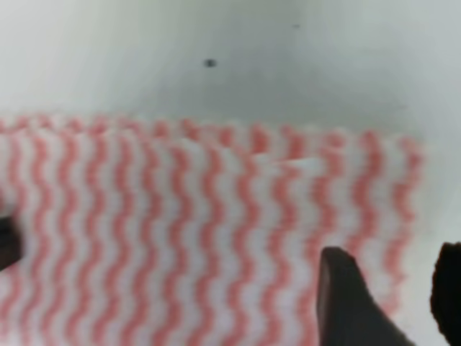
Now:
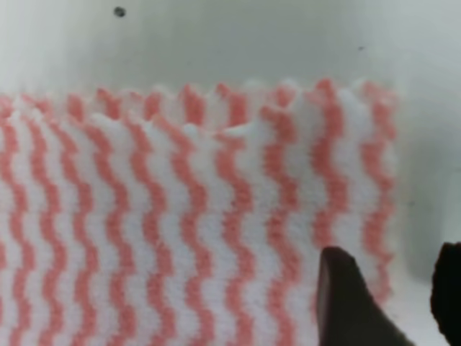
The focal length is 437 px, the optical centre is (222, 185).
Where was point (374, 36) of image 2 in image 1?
[407, 96]
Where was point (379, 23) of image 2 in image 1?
[411, 86]
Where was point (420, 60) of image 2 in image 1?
[442, 117]
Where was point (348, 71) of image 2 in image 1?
[384, 121]
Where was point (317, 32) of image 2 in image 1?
[361, 89]
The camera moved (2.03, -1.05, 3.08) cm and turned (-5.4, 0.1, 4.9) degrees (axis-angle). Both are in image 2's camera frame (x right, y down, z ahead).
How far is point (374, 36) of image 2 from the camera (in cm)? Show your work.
Match in image 1: (407, 96)
Lens distortion: small
With the camera's turn undone = (407, 96) rotated by (5.4, -0.1, -4.9) degrees = (401, 36)
Shift in x = 401 - 374 = 27 px
Pixels from centre = 401 - 222 = 179 px
Depth = (focal length × move right - pixels from centre × move ahead) / shift = (437 × 2.03 - 179 × 3.08) / 27 = (887.11 - 551.32) / 27 = 335.79 / 27 = 12.4 cm
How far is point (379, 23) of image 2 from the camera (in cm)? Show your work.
Match in image 1: (411, 86)
Lens distortion: small
With the camera's turn undone = (411, 86) rotated by (5.4, -0.1, -4.9) degrees = (404, 25)
Shift in x = 404 - 379 = 25 px
Pixels from centre = 404 - 222 = 182 px
Depth = (focal length × move right - pixels from centre × move ahead) / shift = (437 × 2.03 - 182 × 3.08) / 25 = (887.11 - 560.56) / 25 = 326.55 / 25 = 13.1 cm
